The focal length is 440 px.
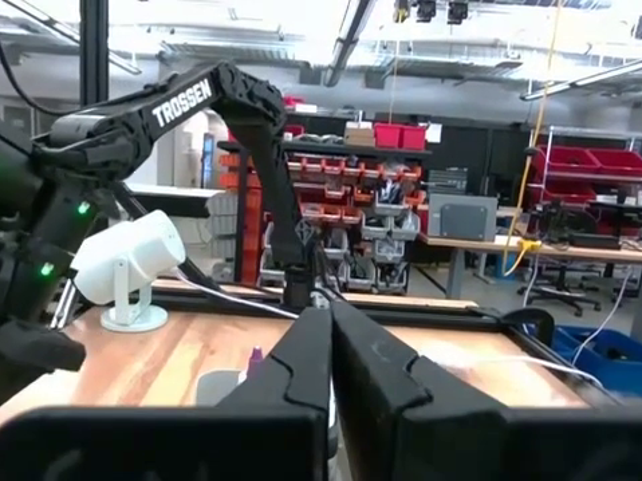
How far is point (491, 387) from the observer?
0.577 meters

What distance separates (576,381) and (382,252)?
1.701m

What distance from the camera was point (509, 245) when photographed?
2.242m

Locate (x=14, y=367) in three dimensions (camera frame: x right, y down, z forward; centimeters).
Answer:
(-23.1, 9.6, 30.7)

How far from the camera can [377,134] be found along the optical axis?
7.453 ft

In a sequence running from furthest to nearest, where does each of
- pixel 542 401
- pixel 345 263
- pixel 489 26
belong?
pixel 489 26 → pixel 345 263 → pixel 542 401

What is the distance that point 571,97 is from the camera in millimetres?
4802

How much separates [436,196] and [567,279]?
2.193 meters

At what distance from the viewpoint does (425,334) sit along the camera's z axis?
2.433 feet

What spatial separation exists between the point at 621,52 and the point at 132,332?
212.26 inches

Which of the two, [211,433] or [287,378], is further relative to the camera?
[287,378]

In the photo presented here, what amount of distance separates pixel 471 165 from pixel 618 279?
5.024 ft

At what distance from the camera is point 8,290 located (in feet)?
1.024

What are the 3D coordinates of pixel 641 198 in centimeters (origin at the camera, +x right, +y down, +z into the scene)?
(254.6, -33.1, 366.9)

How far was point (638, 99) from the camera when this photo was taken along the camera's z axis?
4.773 meters

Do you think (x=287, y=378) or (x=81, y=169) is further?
(x=81, y=169)

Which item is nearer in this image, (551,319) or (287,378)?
(287,378)

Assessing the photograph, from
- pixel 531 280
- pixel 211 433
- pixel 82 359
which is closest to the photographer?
pixel 211 433

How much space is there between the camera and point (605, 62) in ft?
15.143

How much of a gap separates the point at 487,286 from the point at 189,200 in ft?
8.171

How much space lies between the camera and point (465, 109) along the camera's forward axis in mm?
4745

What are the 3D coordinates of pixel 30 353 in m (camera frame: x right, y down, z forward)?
(-0.200, 0.077, 0.281)

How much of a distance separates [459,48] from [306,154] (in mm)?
3093
